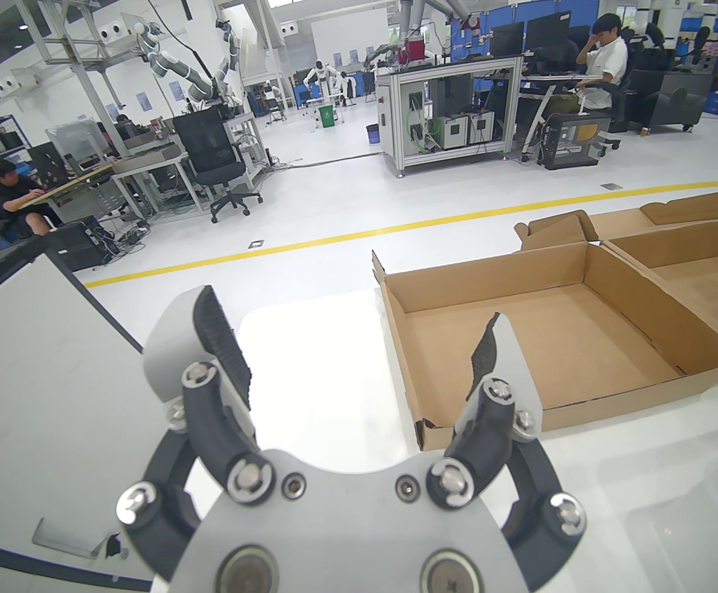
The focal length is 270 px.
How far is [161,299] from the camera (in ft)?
6.35

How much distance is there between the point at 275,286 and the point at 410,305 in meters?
1.50

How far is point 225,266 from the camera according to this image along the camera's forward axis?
6.933 ft

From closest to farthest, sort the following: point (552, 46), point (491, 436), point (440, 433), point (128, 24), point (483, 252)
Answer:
point (491, 436)
point (440, 433)
point (483, 252)
point (552, 46)
point (128, 24)

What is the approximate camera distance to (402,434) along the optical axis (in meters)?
0.29

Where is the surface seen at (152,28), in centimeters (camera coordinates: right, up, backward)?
(-207.7, 285.7, -251.4)

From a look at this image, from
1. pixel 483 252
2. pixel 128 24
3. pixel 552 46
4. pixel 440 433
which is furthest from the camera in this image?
pixel 128 24

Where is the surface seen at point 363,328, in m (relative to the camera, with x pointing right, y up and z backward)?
(0.022, -0.044, -0.423)

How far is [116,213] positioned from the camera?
3.42 metres

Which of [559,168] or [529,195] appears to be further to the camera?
[559,168]

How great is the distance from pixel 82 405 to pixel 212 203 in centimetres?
313.0

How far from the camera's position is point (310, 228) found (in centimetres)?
233.7

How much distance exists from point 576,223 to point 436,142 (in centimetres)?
296.1

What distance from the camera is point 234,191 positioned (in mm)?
3244

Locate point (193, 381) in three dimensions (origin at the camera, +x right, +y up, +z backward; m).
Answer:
(-0.046, -0.024, -0.078)

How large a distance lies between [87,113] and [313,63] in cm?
434.5

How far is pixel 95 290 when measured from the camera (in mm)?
2249

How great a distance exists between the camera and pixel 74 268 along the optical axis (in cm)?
262.6

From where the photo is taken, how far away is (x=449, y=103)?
2.86m

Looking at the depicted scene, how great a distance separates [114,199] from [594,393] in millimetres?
4567

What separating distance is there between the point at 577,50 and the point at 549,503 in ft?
12.13

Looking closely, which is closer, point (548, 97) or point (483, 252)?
point (483, 252)

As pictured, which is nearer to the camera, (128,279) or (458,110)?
(128,279)
